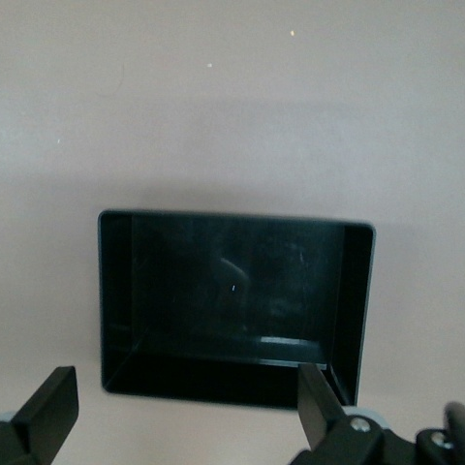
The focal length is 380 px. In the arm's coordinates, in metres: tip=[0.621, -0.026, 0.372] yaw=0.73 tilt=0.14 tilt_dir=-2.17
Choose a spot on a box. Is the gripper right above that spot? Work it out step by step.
Box: pixel (118, 301)
Spot straight below the gripper: (238, 236)
Gap right in the image ≈ -0.166 m
Gap up in the image ≈ -0.089 m
Image right, in the arm's axes = (cos(yaw), sin(yaw)) = (cos(0.73), sin(0.73)) = (0.745, 0.667)
Image up, in the arm's axes = (-sin(yaw), cos(yaw)) = (-0.667, 0.745)
Move = gap right × image right + gap up × image up = -0.166 × (0.745, 0.667) + (-0.089) × (-0.667, 0.745) = (-0.064, -0.177) m
Target = tip + move = (0.621, -0.026) + (-0.064, -0.177) = (0.557, -0.203) m
Length of the move = √((-0.064)² + (-0.177)²) = 0.188 m
Lined up (within 0.02 m)? 0.188 ≥ 0.02, so no
